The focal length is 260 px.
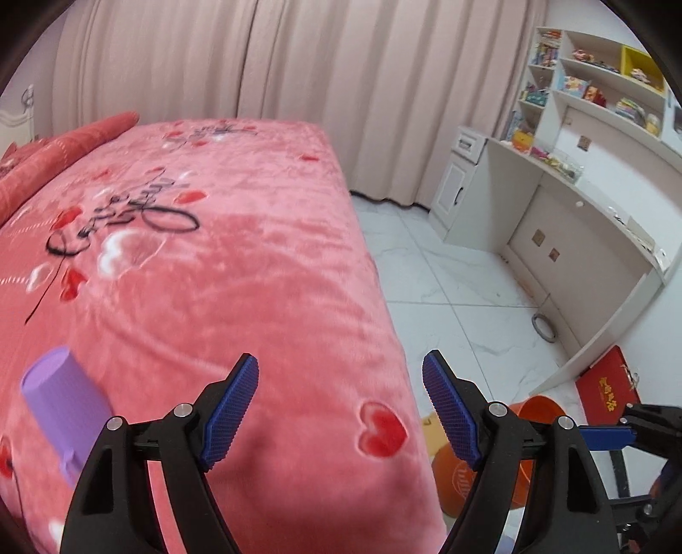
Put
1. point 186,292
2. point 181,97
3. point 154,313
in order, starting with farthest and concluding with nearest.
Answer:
point 181,97
point 186,292
point 154,313

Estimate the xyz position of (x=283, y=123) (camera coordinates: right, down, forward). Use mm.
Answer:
(-219, -681, 877)

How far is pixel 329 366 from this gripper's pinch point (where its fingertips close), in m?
0.072

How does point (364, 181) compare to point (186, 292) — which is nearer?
point (186, 292)

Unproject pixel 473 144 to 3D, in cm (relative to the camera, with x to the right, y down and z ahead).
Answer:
(74.5, -82.2, 113.2)

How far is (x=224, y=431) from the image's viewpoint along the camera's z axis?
75 millimetres

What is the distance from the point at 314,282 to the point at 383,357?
0.327ft

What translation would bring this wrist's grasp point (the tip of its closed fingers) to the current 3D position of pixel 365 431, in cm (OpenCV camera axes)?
(1.9, 6.3, 3.7)

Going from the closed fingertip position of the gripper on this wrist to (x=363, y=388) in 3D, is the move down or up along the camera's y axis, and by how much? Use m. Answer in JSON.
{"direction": "down", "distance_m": 0.039}

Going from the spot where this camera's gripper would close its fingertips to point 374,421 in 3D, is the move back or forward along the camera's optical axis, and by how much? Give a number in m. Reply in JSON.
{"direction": "forward", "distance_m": 0.046}

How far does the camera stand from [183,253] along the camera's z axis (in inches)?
9.92

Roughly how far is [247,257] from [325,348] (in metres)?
0.130

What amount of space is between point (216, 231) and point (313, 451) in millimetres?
265

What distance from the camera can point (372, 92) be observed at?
1195 mm

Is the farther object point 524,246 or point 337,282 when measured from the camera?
point 524,246

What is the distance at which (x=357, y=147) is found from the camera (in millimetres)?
1439

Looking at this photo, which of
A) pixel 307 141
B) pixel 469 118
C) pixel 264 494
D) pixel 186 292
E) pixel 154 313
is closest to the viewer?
pixel 264 494

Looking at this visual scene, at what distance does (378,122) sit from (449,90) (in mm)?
553

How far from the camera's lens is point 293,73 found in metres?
1.027

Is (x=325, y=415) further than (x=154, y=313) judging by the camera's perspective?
No

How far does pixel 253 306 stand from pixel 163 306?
0.087m

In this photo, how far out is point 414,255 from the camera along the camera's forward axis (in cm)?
132.5

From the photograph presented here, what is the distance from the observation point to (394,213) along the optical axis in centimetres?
166.6

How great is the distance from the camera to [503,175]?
1.186 metres

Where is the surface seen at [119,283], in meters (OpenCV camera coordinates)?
(-0.225, -0.010, 0.201)

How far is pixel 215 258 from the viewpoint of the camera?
253mm

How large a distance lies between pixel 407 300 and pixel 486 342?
39.7 cm
